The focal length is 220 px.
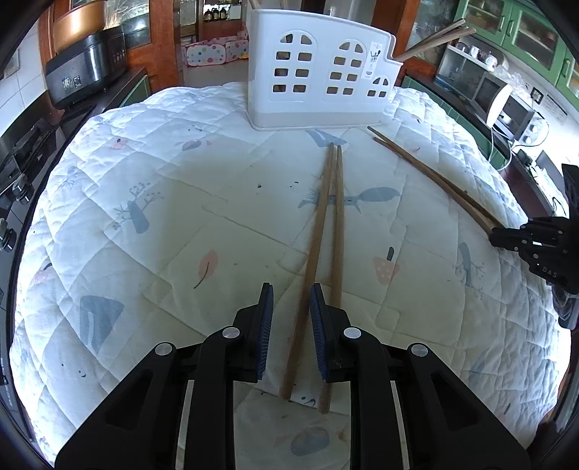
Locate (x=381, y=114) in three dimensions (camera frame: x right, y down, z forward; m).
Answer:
(0.129, -0.173, 0.271)

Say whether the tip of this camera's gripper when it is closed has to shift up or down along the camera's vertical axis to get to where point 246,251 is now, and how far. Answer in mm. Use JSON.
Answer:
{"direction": "up", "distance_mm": 23}

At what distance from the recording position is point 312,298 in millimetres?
110

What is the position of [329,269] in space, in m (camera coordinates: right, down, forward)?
(0.025, 0.025, 0.151)

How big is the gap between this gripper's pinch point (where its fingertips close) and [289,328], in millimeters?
23

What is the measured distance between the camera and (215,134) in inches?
8.90

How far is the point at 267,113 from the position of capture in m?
0.223

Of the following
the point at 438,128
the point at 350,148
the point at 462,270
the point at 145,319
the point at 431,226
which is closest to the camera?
the point at 145,319

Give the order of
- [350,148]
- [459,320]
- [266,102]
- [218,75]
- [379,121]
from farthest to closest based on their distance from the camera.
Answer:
1. [218,75]
2. [379,121]
3. [350,148]
4. [266,102]
5. [459,320]

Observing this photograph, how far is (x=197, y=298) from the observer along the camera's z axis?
0.129 m

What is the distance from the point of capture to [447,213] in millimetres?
202

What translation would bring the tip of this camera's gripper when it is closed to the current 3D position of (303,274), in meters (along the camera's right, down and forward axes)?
(0.008, -0.008, 0.017)

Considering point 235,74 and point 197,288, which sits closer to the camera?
point 197,288

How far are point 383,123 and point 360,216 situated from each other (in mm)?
213

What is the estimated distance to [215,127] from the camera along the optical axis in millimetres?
236

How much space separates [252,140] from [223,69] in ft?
11.287

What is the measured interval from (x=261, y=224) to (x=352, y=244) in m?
0.070

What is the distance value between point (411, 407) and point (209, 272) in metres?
0.134

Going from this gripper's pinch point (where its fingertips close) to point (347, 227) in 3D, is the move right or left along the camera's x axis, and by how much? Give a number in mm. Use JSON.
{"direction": "right", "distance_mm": 44}

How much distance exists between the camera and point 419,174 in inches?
9.12

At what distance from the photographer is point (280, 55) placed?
16.6 cm

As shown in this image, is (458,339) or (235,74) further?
(235,74)

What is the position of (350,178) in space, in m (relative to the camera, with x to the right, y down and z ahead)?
(0.057, -0.053, 0.207)

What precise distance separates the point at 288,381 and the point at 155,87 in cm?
108.7

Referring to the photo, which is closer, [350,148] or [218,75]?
[350,148]

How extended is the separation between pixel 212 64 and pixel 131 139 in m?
3.776

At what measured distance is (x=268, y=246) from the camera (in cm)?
15.6
